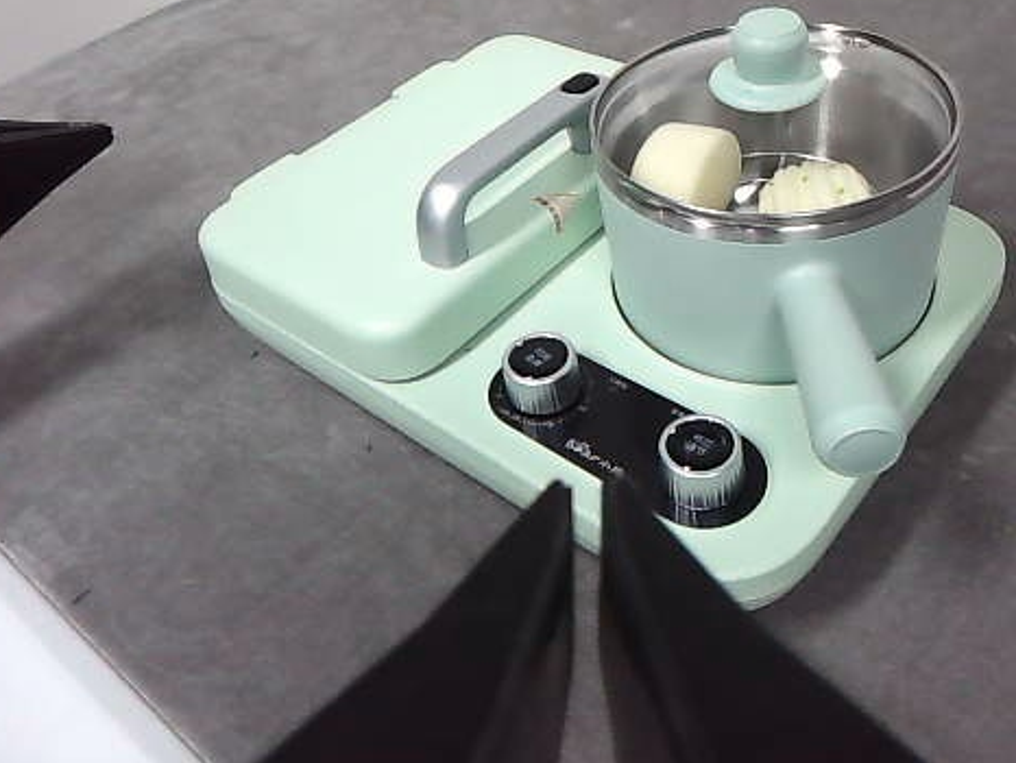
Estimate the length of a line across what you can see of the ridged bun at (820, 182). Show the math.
Physical size ≈ 4.6 cm
Edges: (759, 191), (865, 177)
Apparent size = sqrt((865 - 759)^2 + (191 - 177)^2) = 107 px
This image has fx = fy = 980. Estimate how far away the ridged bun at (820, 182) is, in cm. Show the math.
Depth = focal length * physical size / apparent size = 980 * 4.6 / 107 = 42.1 cm
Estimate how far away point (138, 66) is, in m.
0.868
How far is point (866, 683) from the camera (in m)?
0.379
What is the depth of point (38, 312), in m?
0.617
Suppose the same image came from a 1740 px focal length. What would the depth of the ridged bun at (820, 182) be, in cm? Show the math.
Depth = focal length * physical size / apparent size = 1740 * 4.6 / 107 = 74.8 cm
